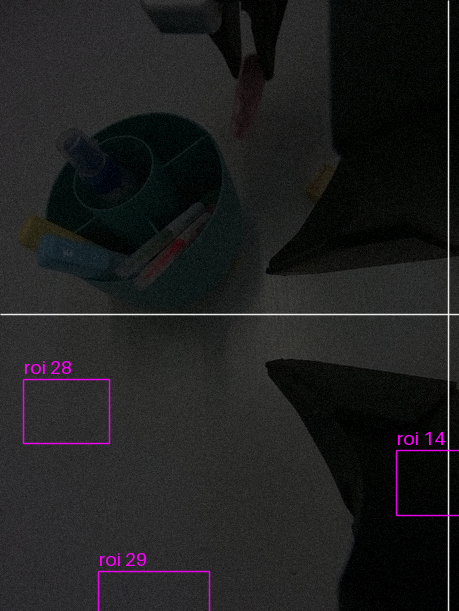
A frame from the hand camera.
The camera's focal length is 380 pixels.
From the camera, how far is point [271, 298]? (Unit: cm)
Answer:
Roughly 32.4 cm
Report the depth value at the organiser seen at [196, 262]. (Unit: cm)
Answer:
Roughly 26.9 cm
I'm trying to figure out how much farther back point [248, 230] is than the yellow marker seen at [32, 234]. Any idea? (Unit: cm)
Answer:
Roughly 9.8 cm
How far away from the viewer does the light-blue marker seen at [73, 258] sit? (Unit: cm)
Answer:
Roughly 25.0 cm
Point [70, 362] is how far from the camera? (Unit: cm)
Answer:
Roughly 35.5 cm
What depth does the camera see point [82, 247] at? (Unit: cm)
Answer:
Roughly 25.5 cm
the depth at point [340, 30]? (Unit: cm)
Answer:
Roughly 3.4 cm
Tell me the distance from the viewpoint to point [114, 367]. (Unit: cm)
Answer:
Roughly 34.2 cm
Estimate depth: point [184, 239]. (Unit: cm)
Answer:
Roughly 25.4 cm
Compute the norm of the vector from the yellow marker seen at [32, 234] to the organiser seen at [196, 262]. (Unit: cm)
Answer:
Roughly 11.3 cm
